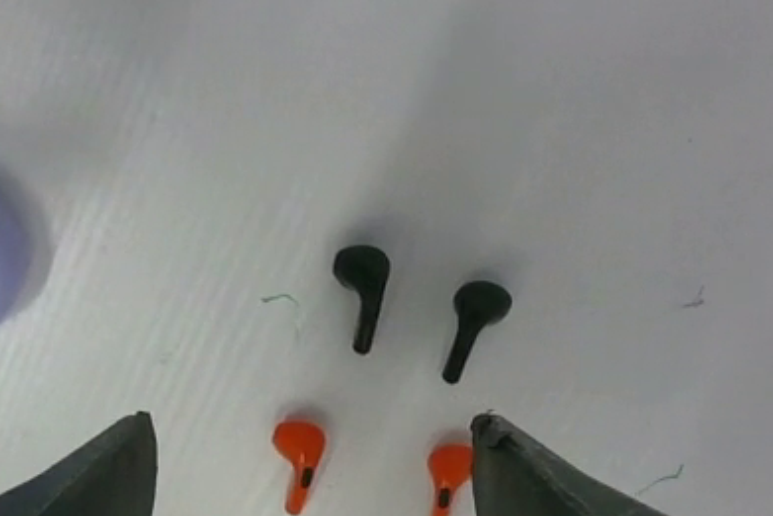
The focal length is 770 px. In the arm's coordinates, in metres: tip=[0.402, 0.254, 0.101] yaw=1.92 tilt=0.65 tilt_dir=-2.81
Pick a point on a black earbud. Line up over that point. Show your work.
Black earbud: pixel (358, 265)
Where the gripper would land: (311, 330)
Gap right in the image ≈ 0.013 m
Gap up in the image ≈ 0.021 m
Image right, in the arm's axes = (cos(yaw), sin(yaw)) = (cos(1.92), sin(1.92)) = (-0.342, 0.940)
Image up, in the arm's axes = (-sin(yaw), cos(yaw)) = (-0.940, -0.342)
Move = gap right · image right + gap up · image up = 0.013 · (-0.342, 0.940) + 0.021 · (-0.940, -0.342) = (-0.024, 0.005) m
Target = tip + move = (0.402, 0.254) + (-0.024, 0.005) = (0.378, 0.259) m
Length of the move = √((-0.024)² + 0.005²) = 0.025 m
Lined up before the move (within 0.02 m)? 0.025 ≥ 0.02, so no
